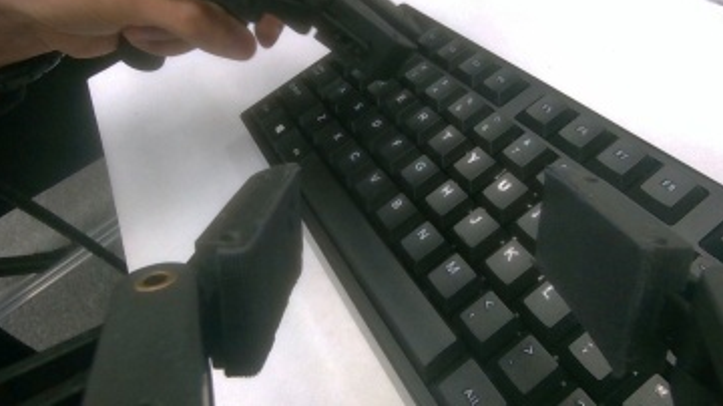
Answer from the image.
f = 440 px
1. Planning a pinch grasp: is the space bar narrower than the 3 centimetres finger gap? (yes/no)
Yes.
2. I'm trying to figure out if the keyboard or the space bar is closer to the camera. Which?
The space bar.
